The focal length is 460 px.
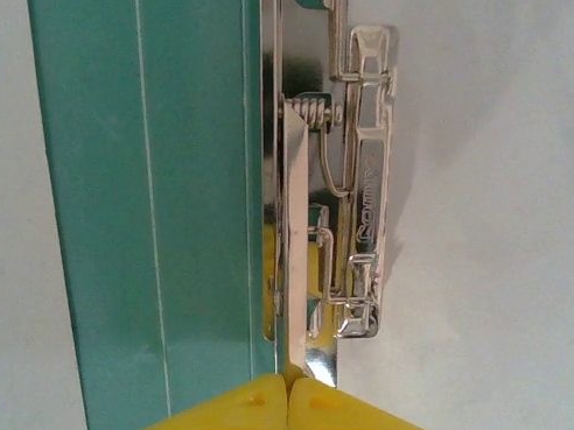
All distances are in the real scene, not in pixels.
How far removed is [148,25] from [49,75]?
21 mm

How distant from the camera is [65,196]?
92mm

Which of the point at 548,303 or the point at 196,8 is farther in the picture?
the point at 548,303

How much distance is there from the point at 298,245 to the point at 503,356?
0.228 feet

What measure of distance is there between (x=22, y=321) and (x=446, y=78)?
10.6cm

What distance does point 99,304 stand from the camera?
0.325 ft

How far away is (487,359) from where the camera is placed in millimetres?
118

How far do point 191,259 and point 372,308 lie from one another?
40 millimetres

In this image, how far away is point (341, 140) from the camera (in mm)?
90

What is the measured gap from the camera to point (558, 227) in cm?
11.2

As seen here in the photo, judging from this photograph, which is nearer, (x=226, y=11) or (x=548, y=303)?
(x=226, y=11)

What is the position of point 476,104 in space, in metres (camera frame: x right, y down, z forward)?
(0.042, -0.024, 0.102)

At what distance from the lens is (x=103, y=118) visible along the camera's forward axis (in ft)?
0.287

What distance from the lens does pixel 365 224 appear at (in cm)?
9.4

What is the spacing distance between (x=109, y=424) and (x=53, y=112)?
0.237ft

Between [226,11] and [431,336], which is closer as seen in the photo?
[226,11]

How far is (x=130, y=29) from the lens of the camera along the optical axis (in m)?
0.085

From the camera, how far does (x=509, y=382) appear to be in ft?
0.396

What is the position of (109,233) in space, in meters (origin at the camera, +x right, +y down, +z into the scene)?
(-0.036, 0.004, 0.094)

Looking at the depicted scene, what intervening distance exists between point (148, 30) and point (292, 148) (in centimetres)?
3.4

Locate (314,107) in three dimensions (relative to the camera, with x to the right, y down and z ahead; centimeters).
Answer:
(0.5, -2.0, 8.7)
